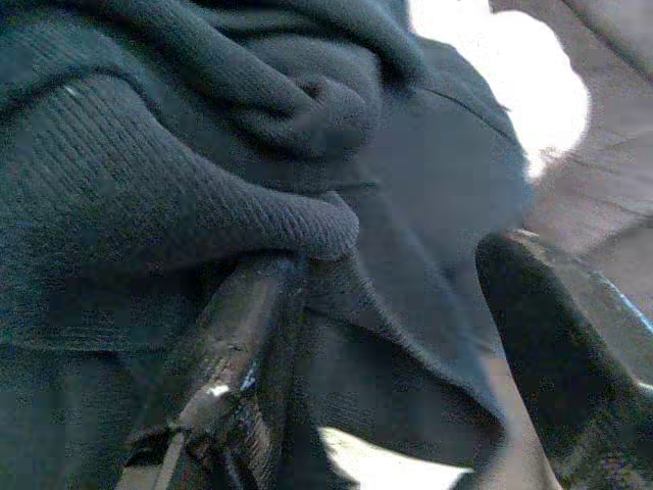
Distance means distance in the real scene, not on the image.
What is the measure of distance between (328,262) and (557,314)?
51 mm

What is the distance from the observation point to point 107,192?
0.206ft

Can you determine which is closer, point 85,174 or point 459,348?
point 85,174

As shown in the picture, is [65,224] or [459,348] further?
[459,348]

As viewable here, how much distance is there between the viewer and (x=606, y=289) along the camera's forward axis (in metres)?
0.064

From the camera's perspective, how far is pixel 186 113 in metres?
0.079

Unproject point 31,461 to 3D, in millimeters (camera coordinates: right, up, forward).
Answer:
(-63, -47, 87)

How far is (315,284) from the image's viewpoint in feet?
0.343

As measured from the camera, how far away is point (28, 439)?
8.6cm

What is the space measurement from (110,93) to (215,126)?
25 mm

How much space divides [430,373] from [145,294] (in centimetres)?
7.0

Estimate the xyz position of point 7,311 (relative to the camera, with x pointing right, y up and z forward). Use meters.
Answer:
(-0.053, -0.012, 0.068)

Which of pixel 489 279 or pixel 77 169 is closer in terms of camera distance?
pixel 77 169

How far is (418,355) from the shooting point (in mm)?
104

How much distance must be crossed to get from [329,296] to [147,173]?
5.7 centimetres

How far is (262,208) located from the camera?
0.077m

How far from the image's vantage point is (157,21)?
71 millimetres

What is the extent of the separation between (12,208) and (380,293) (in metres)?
0.079

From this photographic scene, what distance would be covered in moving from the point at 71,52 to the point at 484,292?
9.1 centimetres

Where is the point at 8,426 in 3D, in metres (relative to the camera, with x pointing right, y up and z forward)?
(-0.067, -0.039, 0.085)

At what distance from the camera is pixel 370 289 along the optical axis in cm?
10.8
